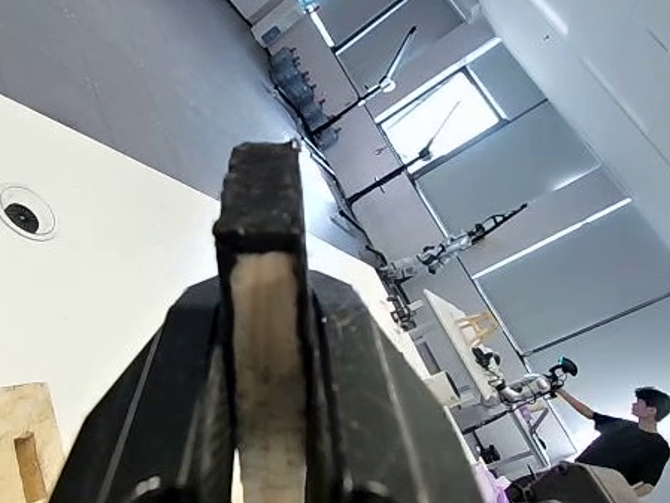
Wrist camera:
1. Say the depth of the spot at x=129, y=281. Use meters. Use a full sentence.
From the lens, the spot at x=129, y=281 is about 0.45 meters away.
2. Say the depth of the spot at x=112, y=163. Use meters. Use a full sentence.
From the lens, the spot at x=112, y=163 is about 0.52 meters away.
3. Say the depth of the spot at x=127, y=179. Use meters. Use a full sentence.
From the lens, the spot at x=127, y=179 is about 0.53 meters away.
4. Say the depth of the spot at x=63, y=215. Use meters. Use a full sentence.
From the lens, the spot at x=63, y=215 is about 0.41 meters away.
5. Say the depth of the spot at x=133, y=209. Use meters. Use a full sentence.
From the lens, the spot at x=133, y=209 is about 0.51 meters away.
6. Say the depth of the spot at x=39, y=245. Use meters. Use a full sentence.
From the lens, the spot at x=39, y=245 is about 0.37 meters away.
